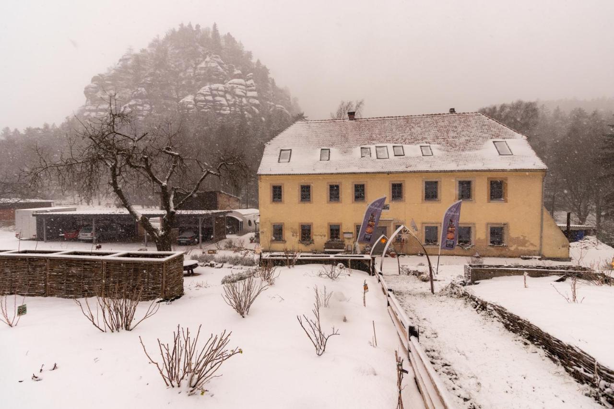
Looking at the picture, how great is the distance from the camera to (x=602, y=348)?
5.28 meters

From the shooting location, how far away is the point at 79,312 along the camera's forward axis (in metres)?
6.48

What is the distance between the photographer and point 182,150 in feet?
129

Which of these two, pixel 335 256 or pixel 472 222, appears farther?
pixel 472 222

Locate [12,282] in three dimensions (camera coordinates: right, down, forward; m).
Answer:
(-8.45, 2.23, 7.70)

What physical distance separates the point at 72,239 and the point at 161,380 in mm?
31963

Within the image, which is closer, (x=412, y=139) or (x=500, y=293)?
(x=500, y=293)

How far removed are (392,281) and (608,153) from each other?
31044mm

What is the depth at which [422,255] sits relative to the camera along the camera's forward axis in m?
19.0

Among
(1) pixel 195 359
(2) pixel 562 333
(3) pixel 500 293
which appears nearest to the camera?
(1) pixel 195 359

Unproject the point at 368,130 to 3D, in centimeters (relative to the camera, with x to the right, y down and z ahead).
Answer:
(513, -620, 2250)

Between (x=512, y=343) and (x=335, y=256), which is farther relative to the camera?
(x=335, y=256)

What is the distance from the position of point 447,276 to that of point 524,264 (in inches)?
240

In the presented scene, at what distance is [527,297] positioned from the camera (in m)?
8.91

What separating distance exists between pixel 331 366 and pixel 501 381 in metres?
3.92

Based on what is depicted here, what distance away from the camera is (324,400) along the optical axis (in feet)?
12.4

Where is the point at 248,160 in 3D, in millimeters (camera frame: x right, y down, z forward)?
(-9993, -7567, 45969)

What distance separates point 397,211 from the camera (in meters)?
19.7

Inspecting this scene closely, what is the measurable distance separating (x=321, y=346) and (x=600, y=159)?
39.1 m

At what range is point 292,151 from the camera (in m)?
21.9

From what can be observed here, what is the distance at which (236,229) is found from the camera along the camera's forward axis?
1281 inches

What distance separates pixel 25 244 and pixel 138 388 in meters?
32.5

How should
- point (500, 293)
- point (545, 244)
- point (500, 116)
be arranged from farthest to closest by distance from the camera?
point (500, 116) > point (545, 244) > point (500, 293)
